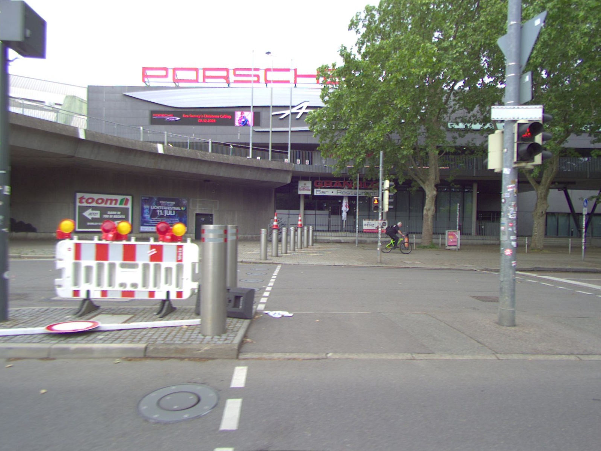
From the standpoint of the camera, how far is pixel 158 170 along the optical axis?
2761 centimetres

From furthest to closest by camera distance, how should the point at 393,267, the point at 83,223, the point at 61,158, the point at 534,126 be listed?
the point at 83,223 > the point at 61,158 > the point at 393,267 > the point at 534,126

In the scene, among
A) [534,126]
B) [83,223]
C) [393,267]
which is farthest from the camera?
[83,223]

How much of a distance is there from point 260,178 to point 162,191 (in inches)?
305

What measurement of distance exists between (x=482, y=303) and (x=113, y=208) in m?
26.2

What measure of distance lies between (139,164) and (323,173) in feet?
49.6

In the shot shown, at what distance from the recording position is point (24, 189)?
25.0 metres

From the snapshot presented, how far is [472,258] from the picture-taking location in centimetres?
1788

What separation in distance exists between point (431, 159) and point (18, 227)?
28230 mm

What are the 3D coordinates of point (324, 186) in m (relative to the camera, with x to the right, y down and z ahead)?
(2.08, -3.22, 32.00)

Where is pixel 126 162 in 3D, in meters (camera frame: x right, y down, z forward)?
(-11.51, -4.01, 24.03)

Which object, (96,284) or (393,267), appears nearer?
(96,284)

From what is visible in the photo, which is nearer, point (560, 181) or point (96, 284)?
point (96, 284)

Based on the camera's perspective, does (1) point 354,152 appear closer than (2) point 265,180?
Yes

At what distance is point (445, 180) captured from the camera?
111ft

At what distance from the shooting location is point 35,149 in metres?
20.7

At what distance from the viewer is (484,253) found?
790 inches

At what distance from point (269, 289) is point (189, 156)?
19829 mm

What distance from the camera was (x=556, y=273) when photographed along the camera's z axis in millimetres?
13039

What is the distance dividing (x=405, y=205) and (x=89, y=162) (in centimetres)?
2661

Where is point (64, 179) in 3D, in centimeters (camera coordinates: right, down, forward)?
(-1634, -303, 2504)

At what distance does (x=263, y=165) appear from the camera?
28.4m

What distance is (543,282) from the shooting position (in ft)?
35.1
